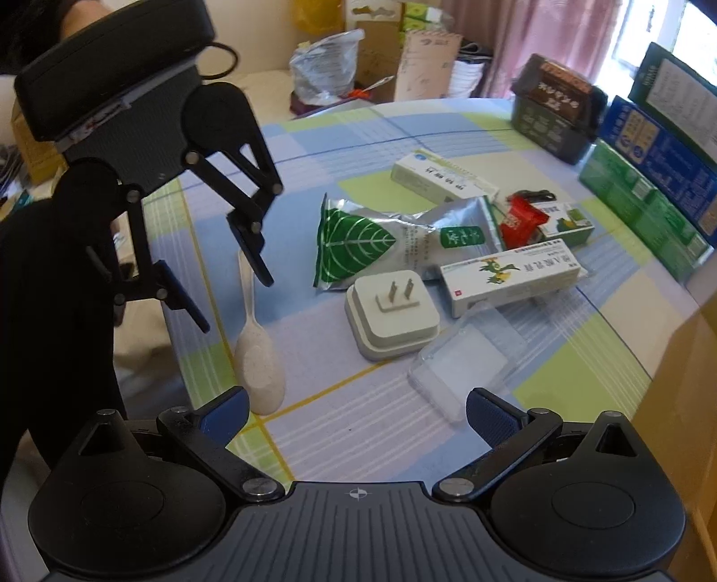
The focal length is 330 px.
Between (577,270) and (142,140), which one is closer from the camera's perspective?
(142,140)

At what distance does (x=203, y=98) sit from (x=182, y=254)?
0.177 m

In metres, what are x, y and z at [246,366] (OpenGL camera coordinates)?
(-0.074, -0.038, -0.215)

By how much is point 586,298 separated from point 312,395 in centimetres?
30.9

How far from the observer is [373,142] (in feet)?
1.440

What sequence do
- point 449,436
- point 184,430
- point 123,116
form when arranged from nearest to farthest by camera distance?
point 184,430 < point 123,116 < point 449,436

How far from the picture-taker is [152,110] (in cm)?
12.6

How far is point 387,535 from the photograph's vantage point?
0.045 m

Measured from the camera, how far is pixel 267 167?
7.27 inches

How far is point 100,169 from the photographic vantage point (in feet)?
0.410

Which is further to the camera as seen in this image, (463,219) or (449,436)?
(463,219)

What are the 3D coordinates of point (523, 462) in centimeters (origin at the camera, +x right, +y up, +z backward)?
(3.8, -3.5, -6.5)

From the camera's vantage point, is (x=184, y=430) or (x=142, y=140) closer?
(x=184, y=430)

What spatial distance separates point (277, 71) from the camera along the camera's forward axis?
1.367 meters

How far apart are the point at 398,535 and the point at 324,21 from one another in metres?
1.723

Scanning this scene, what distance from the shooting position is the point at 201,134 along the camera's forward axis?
0.152 metres

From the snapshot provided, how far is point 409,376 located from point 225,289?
16.5 cm

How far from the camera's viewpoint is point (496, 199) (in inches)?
15.43

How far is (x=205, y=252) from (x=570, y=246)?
0.409 meters

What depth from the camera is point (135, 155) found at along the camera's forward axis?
13.4cm

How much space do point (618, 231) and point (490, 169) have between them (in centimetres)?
23.5

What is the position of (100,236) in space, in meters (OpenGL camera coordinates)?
(-0.137, 0.039, -0.138)

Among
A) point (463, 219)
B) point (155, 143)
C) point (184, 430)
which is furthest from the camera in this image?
point (463, 219)
